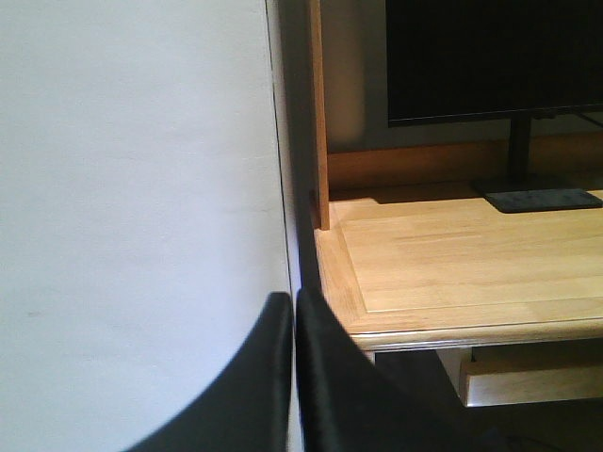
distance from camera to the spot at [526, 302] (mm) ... 533
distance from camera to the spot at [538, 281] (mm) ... 576
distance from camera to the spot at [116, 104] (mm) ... 711
